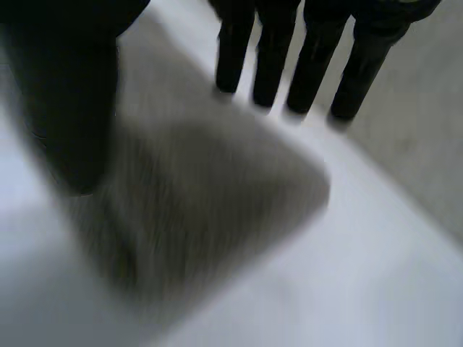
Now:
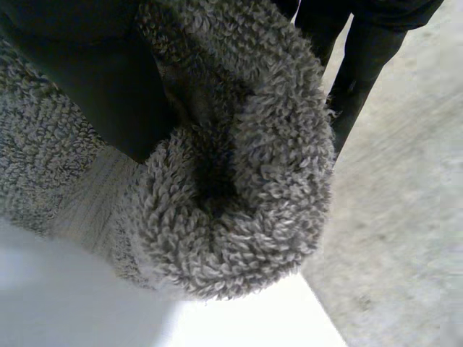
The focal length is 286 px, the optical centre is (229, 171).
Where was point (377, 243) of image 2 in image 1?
[402, 109]
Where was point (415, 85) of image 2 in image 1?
out of view
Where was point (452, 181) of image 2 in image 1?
out of view
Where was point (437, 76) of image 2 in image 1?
out of view
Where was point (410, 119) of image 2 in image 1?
out of view
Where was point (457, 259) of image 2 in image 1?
out of view
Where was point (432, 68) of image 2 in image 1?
out of view
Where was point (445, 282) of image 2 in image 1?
out of view
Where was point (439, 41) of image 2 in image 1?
out of view
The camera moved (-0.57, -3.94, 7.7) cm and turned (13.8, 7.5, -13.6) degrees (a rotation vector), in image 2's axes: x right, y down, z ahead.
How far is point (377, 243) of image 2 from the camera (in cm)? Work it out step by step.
Match in image 1: (402, 109)
Lens distortion: small
Corrected for the turn = (402, 109) rotated by (-13.8, -7.5, 13.6) degrees = (355, 215)
Shift in y = 215 - 243 = -28 px
Pixels from centre = 215 - 171 = 44 px
Depth = (focal length * move down - pixels from centre * move ahead) / shift = (286 * (-3.94) - 44 * 7.7) / (-28) = (-1126.84 - 338.8) / (-28) = -1465.64 / (-28) = 52.3 cm
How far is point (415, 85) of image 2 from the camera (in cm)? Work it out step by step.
Match in image 1: out of view, so can't triangulate
Depth: about 55.6 cm
